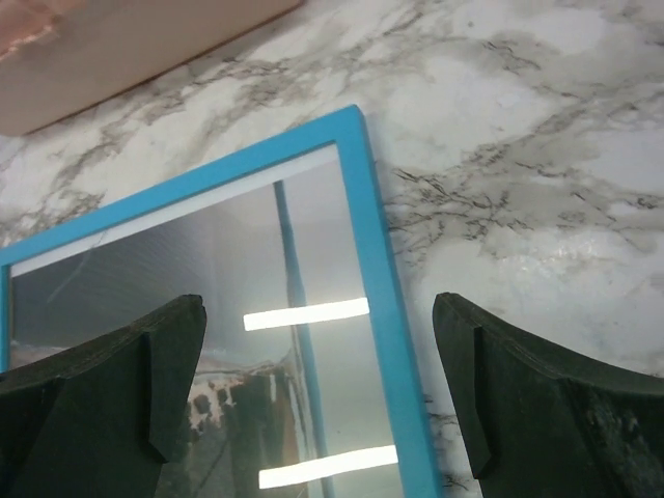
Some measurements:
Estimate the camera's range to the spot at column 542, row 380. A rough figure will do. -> 3 in
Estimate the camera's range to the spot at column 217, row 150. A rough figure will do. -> 14 in
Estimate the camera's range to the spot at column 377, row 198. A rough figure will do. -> 11 in
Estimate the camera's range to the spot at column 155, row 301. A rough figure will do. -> 14 in
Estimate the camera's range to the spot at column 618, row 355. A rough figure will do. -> 9 in
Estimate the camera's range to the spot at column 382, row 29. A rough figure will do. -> 12 in
